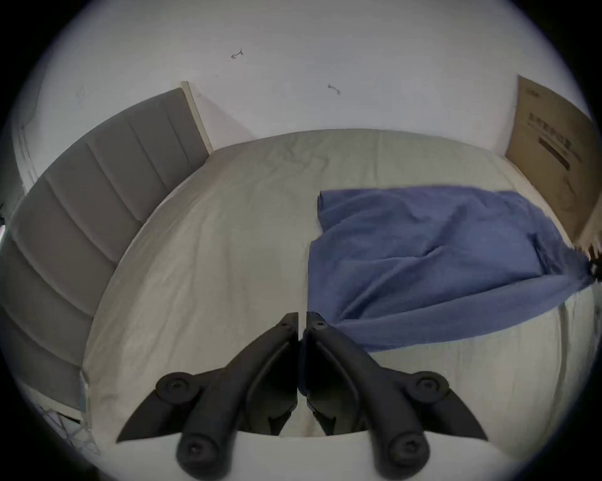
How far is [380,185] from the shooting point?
311mm

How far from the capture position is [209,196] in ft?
1.287

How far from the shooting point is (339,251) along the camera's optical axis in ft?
0.683

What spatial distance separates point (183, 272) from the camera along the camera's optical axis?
249 mm

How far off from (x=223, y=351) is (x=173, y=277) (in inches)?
6.37

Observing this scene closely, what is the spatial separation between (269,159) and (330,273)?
408 mm

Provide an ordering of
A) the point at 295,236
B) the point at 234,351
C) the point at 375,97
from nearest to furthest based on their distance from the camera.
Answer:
the point at 234,351
the point at 295,236
the point at 375,97

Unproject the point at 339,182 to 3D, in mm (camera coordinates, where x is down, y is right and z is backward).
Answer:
(-116, 74, -334)

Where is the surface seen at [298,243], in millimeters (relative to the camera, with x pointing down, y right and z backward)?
(3, -4, -250)

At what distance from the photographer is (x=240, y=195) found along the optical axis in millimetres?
365

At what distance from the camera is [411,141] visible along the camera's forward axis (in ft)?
1.517

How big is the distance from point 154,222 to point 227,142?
20.25 inches

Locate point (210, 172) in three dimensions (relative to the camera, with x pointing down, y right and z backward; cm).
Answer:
(-22.9, -30.0, -51.1)

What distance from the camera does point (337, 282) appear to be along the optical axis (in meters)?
0.182

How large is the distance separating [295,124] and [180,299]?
0.699 metres

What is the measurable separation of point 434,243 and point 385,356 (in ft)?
0.476

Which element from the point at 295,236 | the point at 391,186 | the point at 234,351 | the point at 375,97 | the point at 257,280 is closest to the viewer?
the point at 234,351

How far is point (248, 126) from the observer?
63.7cm

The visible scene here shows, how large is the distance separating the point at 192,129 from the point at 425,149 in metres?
0.865

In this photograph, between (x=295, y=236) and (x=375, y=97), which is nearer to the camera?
(x=295, y=236)

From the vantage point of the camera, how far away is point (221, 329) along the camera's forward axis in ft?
0.598

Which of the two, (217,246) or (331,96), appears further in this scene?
(331,96)

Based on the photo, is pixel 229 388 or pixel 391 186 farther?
pixel 391 186
